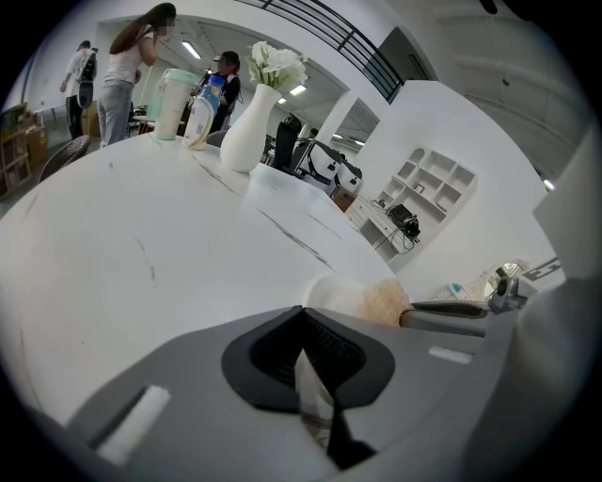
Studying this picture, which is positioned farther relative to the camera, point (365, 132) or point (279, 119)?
point (279, 119)

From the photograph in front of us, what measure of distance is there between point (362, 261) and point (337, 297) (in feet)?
0.520

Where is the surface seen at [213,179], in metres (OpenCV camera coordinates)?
(-0.161, -0.112, 0.232)

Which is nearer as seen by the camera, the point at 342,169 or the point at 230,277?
the point at 230,277

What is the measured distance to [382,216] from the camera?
163.9 cm

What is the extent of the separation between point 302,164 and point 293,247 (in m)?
2.144

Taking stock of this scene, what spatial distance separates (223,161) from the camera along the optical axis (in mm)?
288

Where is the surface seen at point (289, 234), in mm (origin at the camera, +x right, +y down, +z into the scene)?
(-16, -6, 220)

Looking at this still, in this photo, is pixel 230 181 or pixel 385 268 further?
pixel 385 268

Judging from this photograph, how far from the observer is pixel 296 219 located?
10.80 inches

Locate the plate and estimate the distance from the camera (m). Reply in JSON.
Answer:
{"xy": [340, 294], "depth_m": 0.166}

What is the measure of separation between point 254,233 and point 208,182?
141mm

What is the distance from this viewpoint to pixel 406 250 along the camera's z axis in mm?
1344

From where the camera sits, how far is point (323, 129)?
2471mm

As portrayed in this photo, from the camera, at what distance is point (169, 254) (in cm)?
9.9

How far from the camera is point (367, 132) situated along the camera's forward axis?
3.669 meters

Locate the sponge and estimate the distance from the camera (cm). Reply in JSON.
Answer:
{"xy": [386, 302], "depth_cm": 13.9}

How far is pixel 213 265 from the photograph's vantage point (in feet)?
0.388

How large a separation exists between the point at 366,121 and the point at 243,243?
462.0 cm
